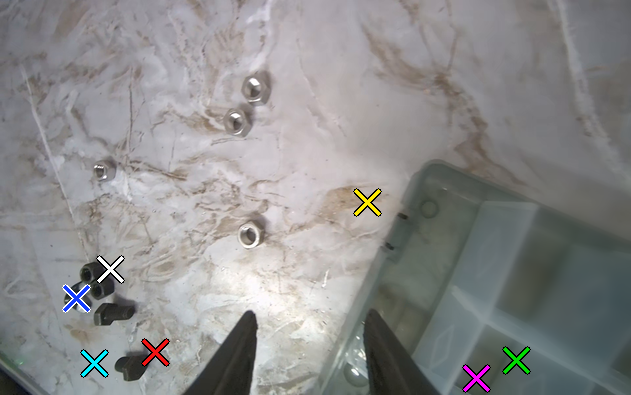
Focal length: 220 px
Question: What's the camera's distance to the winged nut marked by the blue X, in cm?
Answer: 27.0

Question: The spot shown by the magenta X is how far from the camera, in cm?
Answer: 18.7

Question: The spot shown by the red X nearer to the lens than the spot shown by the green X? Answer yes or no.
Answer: No

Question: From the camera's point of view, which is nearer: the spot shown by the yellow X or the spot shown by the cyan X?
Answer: spot shown by the yellow X

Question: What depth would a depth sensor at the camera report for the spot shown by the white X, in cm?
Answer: 26.9

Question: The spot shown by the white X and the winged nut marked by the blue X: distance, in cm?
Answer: 5.4

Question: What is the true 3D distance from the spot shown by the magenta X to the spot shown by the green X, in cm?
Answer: 3.4

